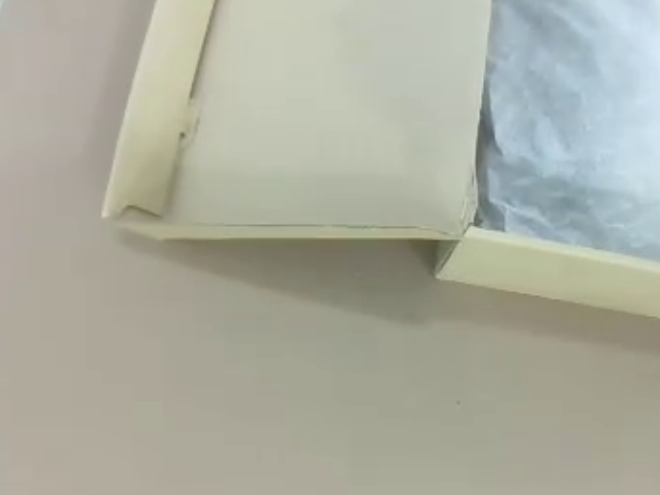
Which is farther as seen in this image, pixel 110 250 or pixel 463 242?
pixel 110 250

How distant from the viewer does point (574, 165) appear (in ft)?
1.174

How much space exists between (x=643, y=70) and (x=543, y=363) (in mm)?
188

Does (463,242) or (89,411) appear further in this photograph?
(89,411)

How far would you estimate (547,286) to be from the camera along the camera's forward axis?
387 mm

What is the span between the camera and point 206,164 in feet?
1.451

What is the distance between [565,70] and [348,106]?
125 mm

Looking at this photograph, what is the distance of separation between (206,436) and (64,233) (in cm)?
16.6

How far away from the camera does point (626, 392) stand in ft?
1.340

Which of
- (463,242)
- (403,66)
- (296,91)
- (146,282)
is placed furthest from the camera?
(146,282)

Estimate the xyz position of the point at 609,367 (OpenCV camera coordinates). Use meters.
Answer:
(0.177, 0.073, 0.412)

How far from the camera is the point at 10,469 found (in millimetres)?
412

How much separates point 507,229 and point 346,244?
11.2 centimetres

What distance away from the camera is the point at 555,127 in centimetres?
36.6

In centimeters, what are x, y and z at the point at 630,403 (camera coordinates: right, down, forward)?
(19.2, 9.6, 40.7)

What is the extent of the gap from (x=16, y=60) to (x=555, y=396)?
44.7 cm

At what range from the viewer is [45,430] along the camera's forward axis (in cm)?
41.7

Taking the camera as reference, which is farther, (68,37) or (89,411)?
(68,37)

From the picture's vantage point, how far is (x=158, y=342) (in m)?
0.426

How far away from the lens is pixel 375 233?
32.8 cm

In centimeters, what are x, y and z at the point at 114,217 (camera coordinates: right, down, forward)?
(-13.0, -2.0, 40.6)

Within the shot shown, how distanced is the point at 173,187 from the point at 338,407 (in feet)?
0.578

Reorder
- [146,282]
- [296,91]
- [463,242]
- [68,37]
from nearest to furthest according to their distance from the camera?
[463,242] → [296,91] → [146,282] → [68,37]
